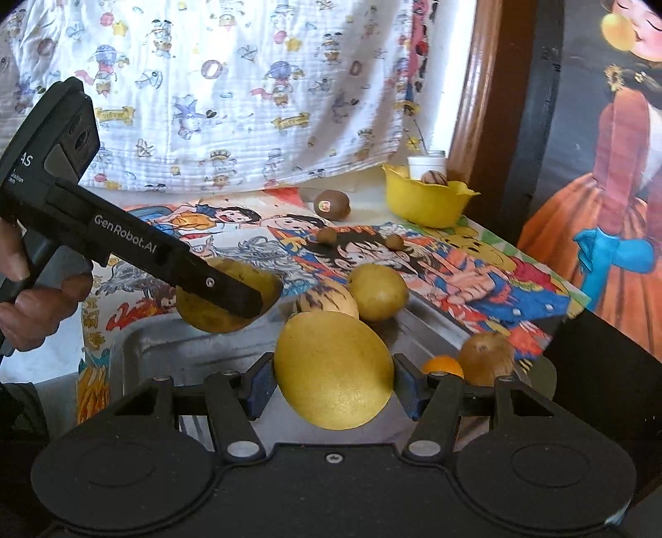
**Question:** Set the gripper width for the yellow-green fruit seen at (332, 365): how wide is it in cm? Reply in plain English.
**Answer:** The estimated width of the yellow-green fruit seen at (332, 365) is 4.8 cm.

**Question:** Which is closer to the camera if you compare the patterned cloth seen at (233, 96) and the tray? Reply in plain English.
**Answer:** From the camera's viewpoint, the closer of the patterned cloth seen at (233, 96) and the tray is the tray.

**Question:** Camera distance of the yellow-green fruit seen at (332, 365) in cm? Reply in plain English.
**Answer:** Measured from the camera, the yellow-green fruit seen at (332, 365) is 11.4 cm away.

